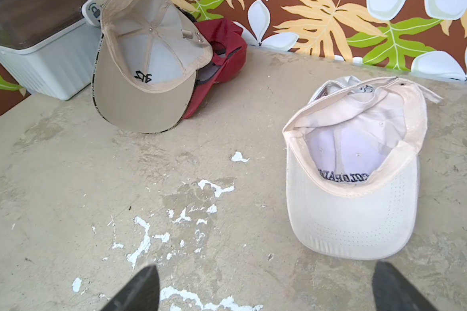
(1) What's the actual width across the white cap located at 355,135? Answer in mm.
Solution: 173
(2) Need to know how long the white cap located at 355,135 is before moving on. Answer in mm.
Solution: 250
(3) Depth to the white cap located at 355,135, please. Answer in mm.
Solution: 460
